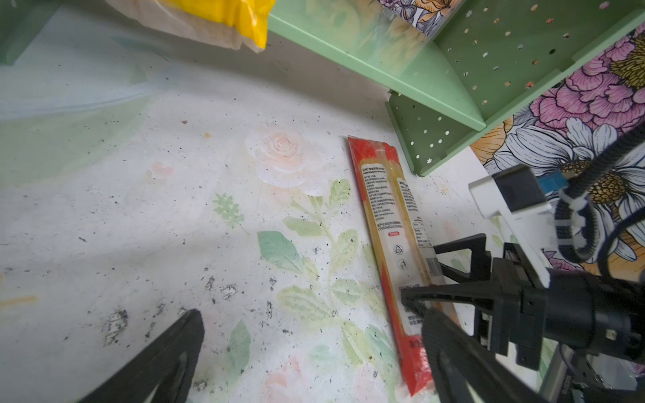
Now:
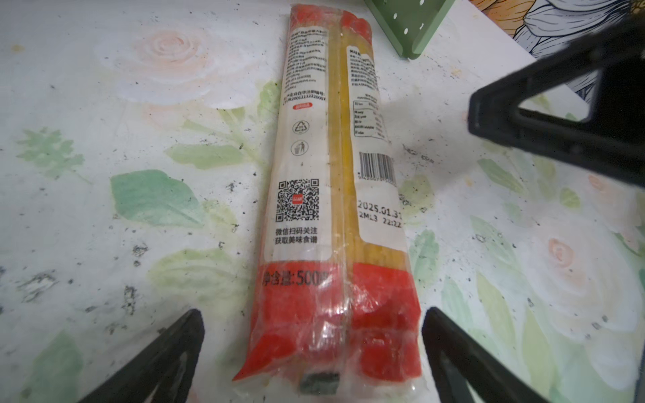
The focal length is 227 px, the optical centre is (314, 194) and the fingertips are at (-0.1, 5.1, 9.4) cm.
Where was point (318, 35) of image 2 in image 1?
[381, 172]
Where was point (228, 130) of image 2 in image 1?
[314, 211]
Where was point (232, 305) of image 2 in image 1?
[316, 324]
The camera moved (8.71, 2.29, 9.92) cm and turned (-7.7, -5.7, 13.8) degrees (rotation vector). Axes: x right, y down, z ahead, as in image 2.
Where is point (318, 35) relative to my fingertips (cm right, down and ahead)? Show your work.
In image 1: (381, 172)
Lens distortion: small, but non-square pixels can throw off triangulation
Estimated depth ≈ 19.3 cm
Right of the camera ≈ 0.4 cm
Down from the camera ≈ -12.6 cm
Offset = (right, down, depth) - fingertips = (0.4, -12.6, 19.3) - (-0.1, 5.1, 9.4) = (0.5, -17.7, 9.9) cm
If I closed now, would that point be between the fingertips? no
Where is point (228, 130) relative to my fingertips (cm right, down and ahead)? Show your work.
In image 1: (314, 211)
Lens distortion: small
Corrected for the turn = (314, 211) rotated by (7.7, 5.7, -13.8) degrees = (337, 178)
Shift in x = 337 - 228 = 109 px
Pixels from centre = 337 - 314 = 23 px
Depth = (focal length × move right - pixels from centre × move ahead) / shift = (227 × 8.71 - 23 × 9.92) / 109 = (1977.17 - 228.16) / 109 = 1749.01 / 109 = 16.0 cm
Right of the camera ≈ -6.1 cm
Down from the camera ≈ -4.2 cm
Offset = (right, down, depth) - fingertips = (-6.1, -4.2, 16.0) - (-0.1, 5.1, 9.4) = (-6.0, -9.3, 6.6) cm
If I closed now, would that point be between the fingertips? no
